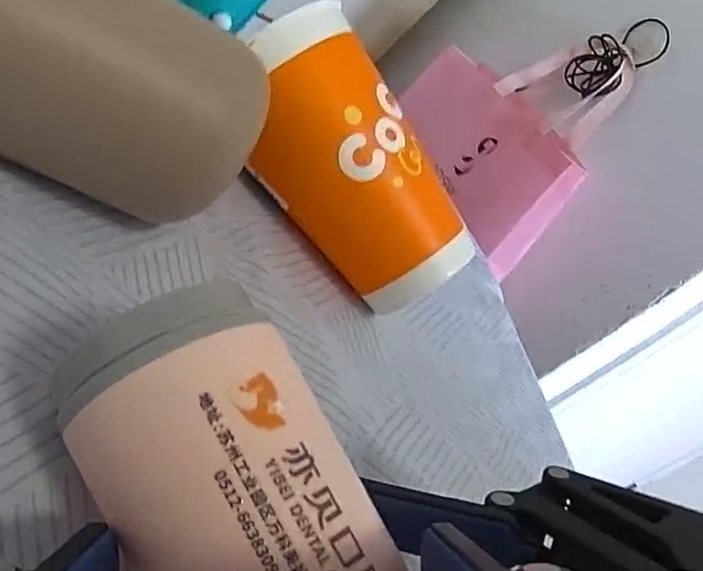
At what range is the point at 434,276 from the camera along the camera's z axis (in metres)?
0.304

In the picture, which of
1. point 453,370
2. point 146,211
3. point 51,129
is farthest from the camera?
point 453,370

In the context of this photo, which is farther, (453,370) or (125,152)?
(453,370)

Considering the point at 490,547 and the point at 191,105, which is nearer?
the point at 490,547

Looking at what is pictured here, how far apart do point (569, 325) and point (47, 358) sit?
81.9 cm

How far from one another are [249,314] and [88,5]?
111 mm

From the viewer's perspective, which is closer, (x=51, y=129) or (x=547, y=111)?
(x=51, y=129)

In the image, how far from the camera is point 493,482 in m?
0.328

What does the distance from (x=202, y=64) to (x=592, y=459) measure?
4.286 feet

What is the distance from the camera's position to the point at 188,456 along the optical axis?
135 mm

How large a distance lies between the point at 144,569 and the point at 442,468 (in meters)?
0.187

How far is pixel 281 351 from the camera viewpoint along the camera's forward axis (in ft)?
0.521

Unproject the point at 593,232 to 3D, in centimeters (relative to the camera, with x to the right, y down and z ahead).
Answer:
(33.5, -7.9, 90.1)

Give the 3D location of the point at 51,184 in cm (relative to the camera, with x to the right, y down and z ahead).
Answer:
(-10.5, -3.9, 22.5)

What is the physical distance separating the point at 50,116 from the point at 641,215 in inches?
32.44

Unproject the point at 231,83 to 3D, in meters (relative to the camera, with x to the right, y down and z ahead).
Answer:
(-0.039, -0.069, 0.222)

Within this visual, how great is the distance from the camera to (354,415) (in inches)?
10.78

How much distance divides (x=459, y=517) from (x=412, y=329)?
7.31 inches

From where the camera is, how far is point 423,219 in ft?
0.991

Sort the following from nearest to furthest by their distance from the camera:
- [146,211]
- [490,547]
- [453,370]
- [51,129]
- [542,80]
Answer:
[490,547]
[51,129]
[146,211]
[453,370]
[542,80]

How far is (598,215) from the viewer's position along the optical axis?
35.54 inches

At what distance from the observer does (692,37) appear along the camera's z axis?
0.845m

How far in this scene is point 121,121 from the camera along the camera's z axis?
20.2cm
